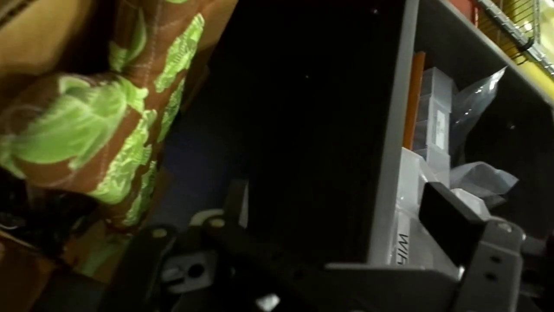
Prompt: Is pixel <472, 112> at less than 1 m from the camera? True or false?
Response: True

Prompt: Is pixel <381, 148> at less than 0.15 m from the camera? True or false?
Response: False

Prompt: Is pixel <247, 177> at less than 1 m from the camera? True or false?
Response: True

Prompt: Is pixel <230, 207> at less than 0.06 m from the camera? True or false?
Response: False

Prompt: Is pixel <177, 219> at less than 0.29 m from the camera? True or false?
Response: False

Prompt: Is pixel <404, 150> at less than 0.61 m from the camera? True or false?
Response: True

